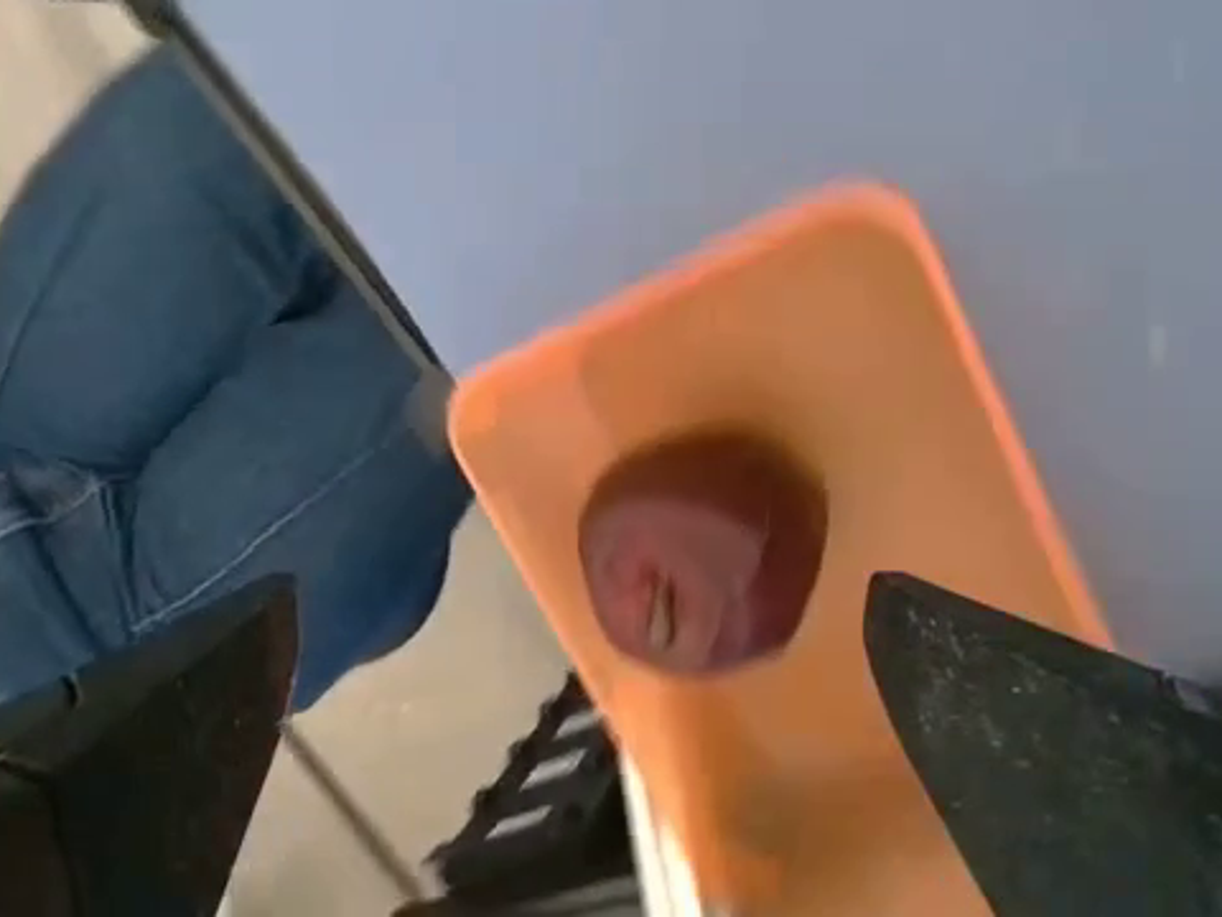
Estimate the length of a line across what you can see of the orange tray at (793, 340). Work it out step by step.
True size ≈ 13.8 cm
Edge pixels: (601, 708), (1036, 479)
Size in the image = √((1036 − 601)² + (708 − 479)²) = 492 px
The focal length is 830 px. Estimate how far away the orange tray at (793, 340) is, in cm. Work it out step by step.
Depth = focal length × true size ÷ size in the image = 830 × 13.8 ÷ 492 = 23.3 cm
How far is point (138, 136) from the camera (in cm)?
44.7
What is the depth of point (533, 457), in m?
0.25
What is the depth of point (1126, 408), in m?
0.20
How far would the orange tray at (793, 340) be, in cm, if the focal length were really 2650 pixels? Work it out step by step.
Depth = focal length × true size ÷ size in the image = 2650 × 13.8 ÷ 492 = 74.3 cm
